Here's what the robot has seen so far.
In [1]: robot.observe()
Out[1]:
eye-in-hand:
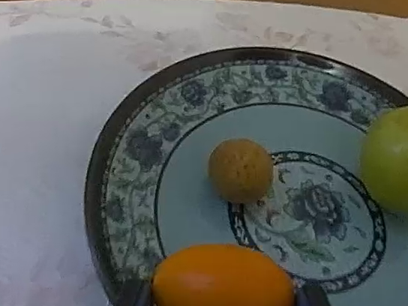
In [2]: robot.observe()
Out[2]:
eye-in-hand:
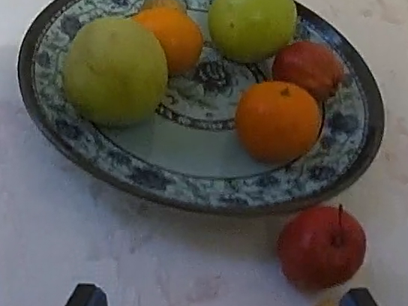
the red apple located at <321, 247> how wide 3.2 cm
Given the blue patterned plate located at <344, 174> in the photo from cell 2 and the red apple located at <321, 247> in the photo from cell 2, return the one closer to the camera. The red apple
